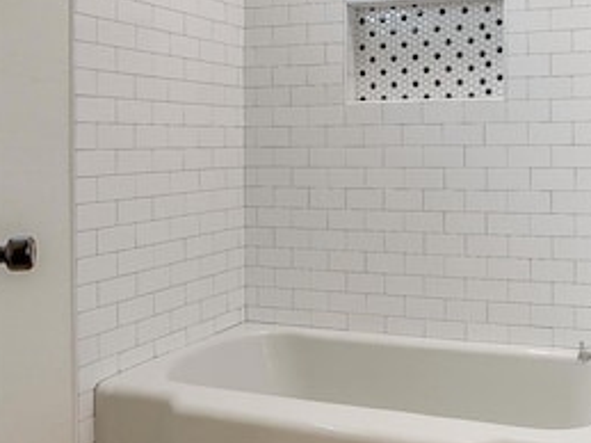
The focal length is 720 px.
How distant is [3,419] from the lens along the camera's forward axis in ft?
7.96

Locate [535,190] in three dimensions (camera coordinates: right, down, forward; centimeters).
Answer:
(93, -11, 271)

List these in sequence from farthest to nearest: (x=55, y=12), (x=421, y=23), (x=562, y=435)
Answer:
(x=421, y=23) > (x=55, y=12) > (x=562, y=435)

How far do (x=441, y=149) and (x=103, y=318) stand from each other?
1377 millimetres

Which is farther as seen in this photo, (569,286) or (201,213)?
(201,213)

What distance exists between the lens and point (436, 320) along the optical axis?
2978mm

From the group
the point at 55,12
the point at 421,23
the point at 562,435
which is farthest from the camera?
the point at 421,23

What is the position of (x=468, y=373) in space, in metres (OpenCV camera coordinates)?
(0.69, 0.60, 2.84)

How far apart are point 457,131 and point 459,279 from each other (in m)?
0.60

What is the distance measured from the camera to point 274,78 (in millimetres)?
3293

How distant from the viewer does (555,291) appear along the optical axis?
2710mm

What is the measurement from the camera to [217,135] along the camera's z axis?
3.24 metres

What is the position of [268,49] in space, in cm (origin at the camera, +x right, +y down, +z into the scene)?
(-11, -78, 330)

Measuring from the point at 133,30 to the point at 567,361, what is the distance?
2007mm

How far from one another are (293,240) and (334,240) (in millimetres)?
209

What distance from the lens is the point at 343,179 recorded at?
10.3ft

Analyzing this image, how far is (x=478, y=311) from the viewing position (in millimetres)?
2880

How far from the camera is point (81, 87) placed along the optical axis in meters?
2.59

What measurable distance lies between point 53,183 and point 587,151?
1857mm

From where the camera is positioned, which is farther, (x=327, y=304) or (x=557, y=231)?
(x=327, y=304)

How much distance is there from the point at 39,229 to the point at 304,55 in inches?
51.0

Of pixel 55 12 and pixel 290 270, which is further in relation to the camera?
pixel 290 270

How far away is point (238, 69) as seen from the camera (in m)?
3.34
